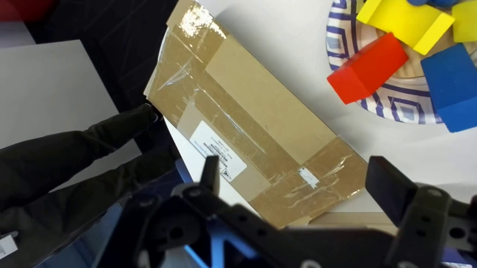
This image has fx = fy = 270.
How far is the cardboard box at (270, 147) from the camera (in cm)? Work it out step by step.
Physical span ≈ 24.7 cm
Endpoints: (162, 44), (331, 206)
Span in the image = √((331 - 162)² + (206 - 44)²) = 234 px
Depth = focal length · physical span / span in the image = 270 · 24.7 / 234 = 28.5 cm
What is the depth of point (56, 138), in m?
1.005
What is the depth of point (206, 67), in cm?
27.9
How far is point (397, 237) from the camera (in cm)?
8.1
